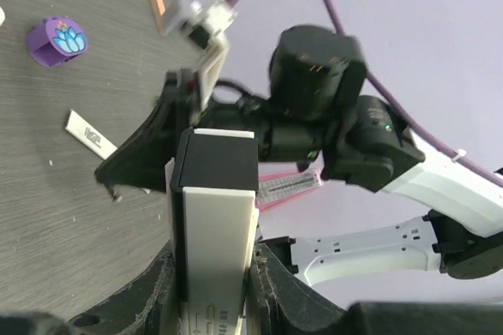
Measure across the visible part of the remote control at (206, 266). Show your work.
True span ≈ 2.3 cm
Edges: (176, 267), (249, 266)
Span in the image = √((249 − 176)² + (267 − 266)²) = 73 px
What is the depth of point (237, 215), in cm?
10.0
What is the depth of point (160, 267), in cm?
11.2
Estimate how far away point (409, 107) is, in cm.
75.0
